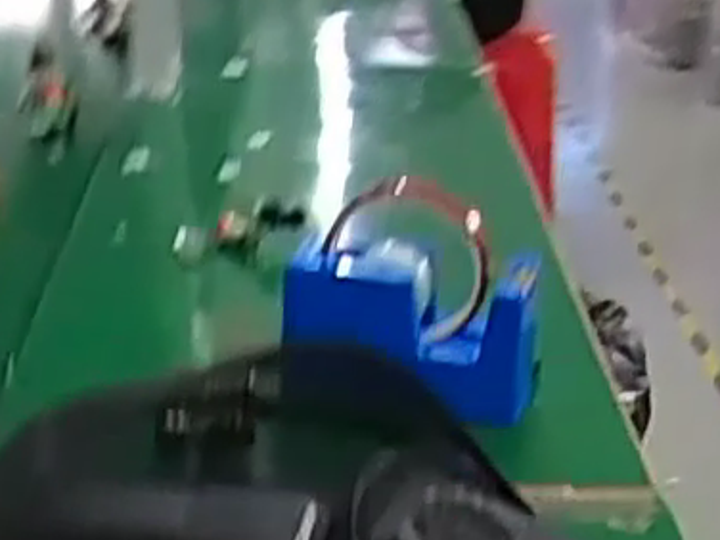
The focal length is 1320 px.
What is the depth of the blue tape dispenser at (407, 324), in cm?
70.2
